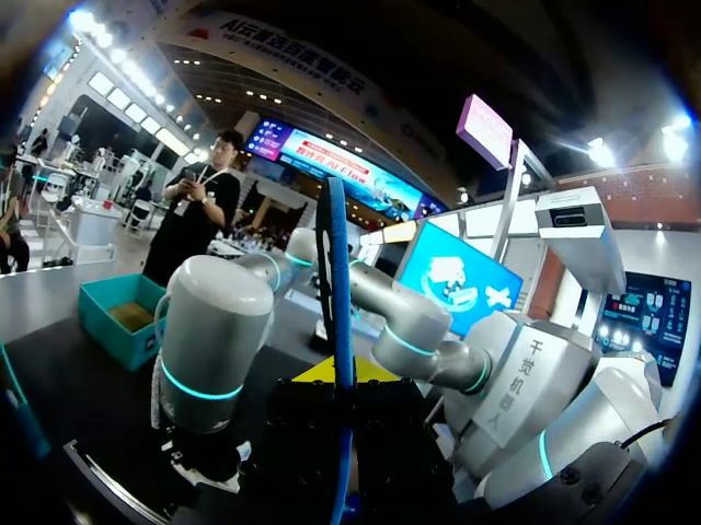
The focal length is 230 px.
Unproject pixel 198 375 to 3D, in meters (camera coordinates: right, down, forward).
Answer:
(-0.128, 0.092, 0.152)

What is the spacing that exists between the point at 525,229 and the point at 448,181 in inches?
139.50

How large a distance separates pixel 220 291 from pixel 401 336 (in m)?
0.352

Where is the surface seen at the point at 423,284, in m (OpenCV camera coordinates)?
(0.535, 0.122, 1.603)

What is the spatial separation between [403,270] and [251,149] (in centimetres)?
698.4

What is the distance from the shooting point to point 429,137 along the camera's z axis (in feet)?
16.130

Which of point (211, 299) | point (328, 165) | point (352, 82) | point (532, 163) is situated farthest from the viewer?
point (328, 165)

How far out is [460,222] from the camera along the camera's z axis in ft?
12.664

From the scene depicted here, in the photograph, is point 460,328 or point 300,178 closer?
point 460,328

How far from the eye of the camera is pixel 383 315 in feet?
1.521

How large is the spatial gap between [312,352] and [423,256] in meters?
2.104

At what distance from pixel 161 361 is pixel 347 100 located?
582.1 cm

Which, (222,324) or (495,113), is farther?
(495,113)

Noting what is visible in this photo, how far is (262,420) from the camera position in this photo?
573 millimetres

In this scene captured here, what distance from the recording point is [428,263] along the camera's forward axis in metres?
1.605

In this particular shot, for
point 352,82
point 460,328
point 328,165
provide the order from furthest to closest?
point 328,165 → point 352,82 → point 460,328

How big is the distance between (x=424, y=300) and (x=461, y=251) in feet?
4.447

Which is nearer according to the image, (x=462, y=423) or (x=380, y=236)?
(x=462, y=423)

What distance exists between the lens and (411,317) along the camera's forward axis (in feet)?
1.378

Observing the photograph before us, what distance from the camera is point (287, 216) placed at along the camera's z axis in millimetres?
6836

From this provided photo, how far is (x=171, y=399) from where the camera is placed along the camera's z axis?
153 millimetres

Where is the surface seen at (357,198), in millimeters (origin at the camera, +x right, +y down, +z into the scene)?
(265, -2076, 6722)

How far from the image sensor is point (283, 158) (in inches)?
252.13
